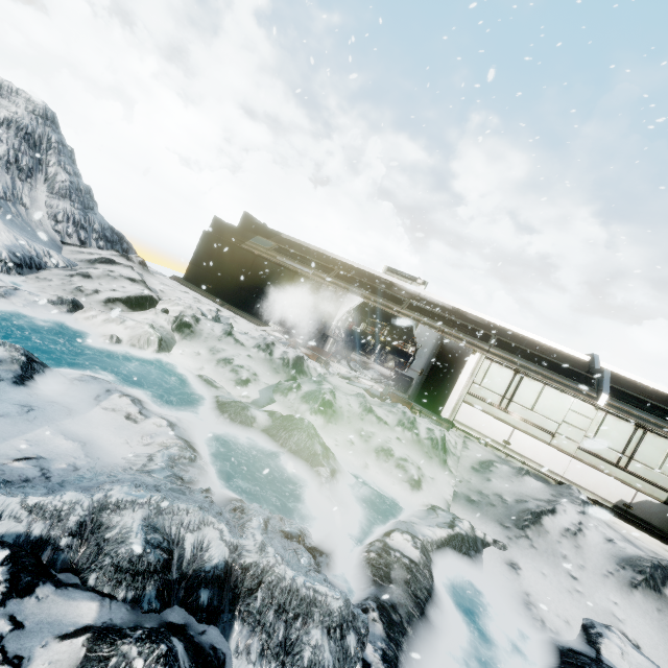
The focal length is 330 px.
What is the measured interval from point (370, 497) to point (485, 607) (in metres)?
2.52

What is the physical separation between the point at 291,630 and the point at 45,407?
173 inches

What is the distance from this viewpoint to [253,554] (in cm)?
343

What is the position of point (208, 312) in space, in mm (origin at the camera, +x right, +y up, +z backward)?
(-4413, 751, -11719)

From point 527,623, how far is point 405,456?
11.7 ft

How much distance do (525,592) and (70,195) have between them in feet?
64.1

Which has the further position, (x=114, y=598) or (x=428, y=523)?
(x=428, y=523)

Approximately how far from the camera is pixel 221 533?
352 cm

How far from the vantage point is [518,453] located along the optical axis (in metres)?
11.2

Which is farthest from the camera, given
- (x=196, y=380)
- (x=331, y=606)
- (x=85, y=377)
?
(x=196, y=380)

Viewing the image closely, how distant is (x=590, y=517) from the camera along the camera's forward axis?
815cm

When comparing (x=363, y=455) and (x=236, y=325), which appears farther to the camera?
(x=236, y=325)

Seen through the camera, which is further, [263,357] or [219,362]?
[263,357]

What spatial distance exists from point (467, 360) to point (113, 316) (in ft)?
37.0

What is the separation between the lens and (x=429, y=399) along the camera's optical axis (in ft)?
41.1

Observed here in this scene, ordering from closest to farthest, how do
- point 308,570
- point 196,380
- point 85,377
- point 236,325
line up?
point 308,570 < point 85,377 < point 196,380 < point 236,325

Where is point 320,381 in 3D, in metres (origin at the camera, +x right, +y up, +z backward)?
(-0.39, -1.41, -9.93)

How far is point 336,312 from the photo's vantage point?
13.7m

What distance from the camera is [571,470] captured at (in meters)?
10.7

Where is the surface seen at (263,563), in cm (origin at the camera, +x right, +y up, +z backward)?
(-71, -230, -336)

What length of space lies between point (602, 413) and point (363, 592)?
10.3 metres

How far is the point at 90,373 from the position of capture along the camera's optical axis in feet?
21.4

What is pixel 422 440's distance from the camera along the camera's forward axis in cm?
913
